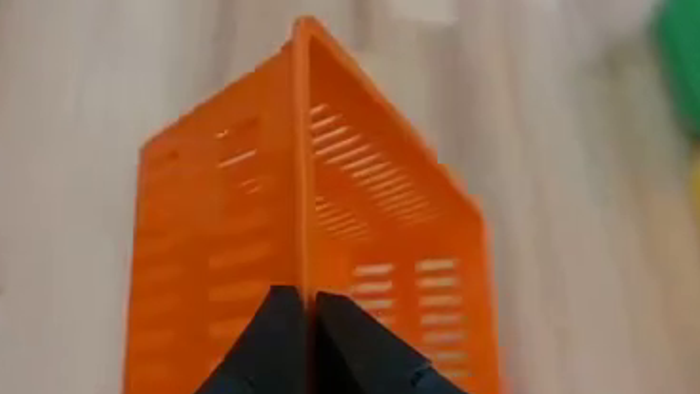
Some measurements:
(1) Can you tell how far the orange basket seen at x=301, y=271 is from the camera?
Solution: 10.8 centimeters
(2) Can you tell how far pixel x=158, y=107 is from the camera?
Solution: 31.0 centimeters
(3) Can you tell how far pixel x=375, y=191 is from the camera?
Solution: 20.0 centimeters
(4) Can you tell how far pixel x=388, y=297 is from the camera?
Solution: 21.4 centimeters
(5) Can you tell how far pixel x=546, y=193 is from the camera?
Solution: 34.0 centimeters
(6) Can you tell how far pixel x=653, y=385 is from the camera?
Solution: 30.3 centimeters
